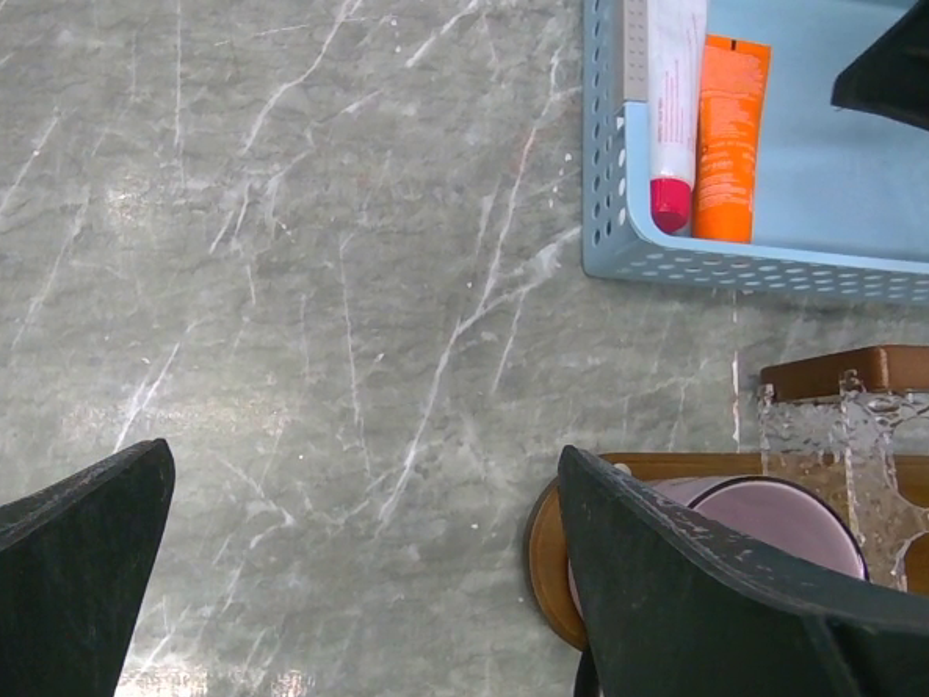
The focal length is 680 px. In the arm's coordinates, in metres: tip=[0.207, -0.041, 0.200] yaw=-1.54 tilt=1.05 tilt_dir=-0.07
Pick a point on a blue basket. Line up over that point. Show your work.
Blue basket: at (906, 215)
Where the gripper would land: (311, 473)
Offset right in the image ≈ 0.352 m
Offset up in the image ≈ 0.160 m
Image right, in the arm's axes = (cos(yaw), sin(yaw)) = (cos(-1.54), sin(-1.54)) = (0.031, -1.000)
Image up, in the arm's axes = (-sin(yaw), cos(yaw)) = (1.000, 0.031)
Move = offset right * image right + offset up * image up = 0.352 * (0.031, -1.000) + 0.160 * (1.000, 0.031) = (0.171, -0.347) m
Goal = tip + move = (0.207, -0.041) + (0.171, -0.347) = (0.378, -0.388) m
Length of the move = sqrt(0.171^2 + (-0.347)^2) = 0.387 m
Lined up already (within 0.02 m)? 0.387 >= 0.02, so no
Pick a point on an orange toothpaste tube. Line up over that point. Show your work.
Orange toothpaste tube: at (735, 63)
Where the gripper would land: (311, 473)
Offset right in the image ≈ 0.232 m
Offset up in the image ≈ 0.237 m
Image right, in the arm's axes = (cos(yaw), sin(yaw)) = (cos(-1.54), sin(-1.54)) = (0.031, -1.000)
Image up, in the arm's axes = (-sin(yaw), cos(yaw)) = (1.000, 0.031)
Move = offset right * image right + offset up * image up = 0.232 * (0.031, -1.000) + 0.237 * (1.000, 0.031) = (0.244, -0.225) m
Goal = tip + move = (0.207, -0.041) + (0.244, -0.225) = (0.451, -0.266) m
Length of the move = sqrt(0.244^2 + (-0.225)^2) = 0.332 m
Lined up already (within 0.02 m)? 0.332 >= 0.02, so no
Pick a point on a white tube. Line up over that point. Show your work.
White tube: at (675, 43)
Where the gripper would land: (311, 473)
Offset right in the image ≈ 0.194 m
Offset up in the image ≈ 0.241 m
Image right, in the arm's axes = (cos(yaw), sin(yaw)) = (cos(-1.54), sin(-1.54)) = (0.031, -1.000)
Image up, in the arm's axes = (-sin(yaw), cos(yaw)) = (1.000, 0.031)
Move = offset right * image right + offset up * image up = 0.194 * (0.031, -1.000) + 0.241 * (1.000, 0.031) = (0.247, -0.187) m
Goal = tip + move = (0.207, -0.041) + (0.247, -0.187) = (0.454, -0.228) m
Length of the move = sqrt(0.247^2 + (-0.187)^2) = 0.310 m
Lined up already (within 0.02 m)? 0.310 >= 0.02, so no
